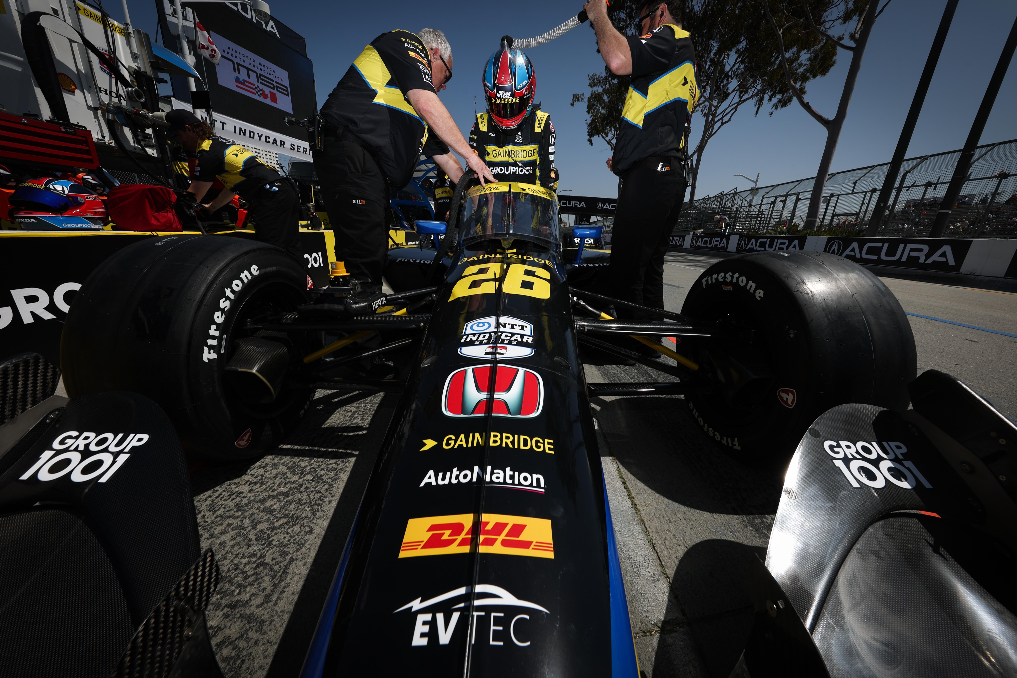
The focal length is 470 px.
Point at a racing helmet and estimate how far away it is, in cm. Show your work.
Pixel: (508, 86)
Edges: (506, 42), (508, 128)
Apparent size = sqrt((508 - 506)**2 + (128 - 42)**2) = 86 px
Real size ~ 34.6 cm
Depth = focal length * real size / apparent size = 470 * 34.6 / 86 = 189.1 cm
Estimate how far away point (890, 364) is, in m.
0.888
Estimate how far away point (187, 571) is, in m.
0.639
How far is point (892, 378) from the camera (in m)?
0.888
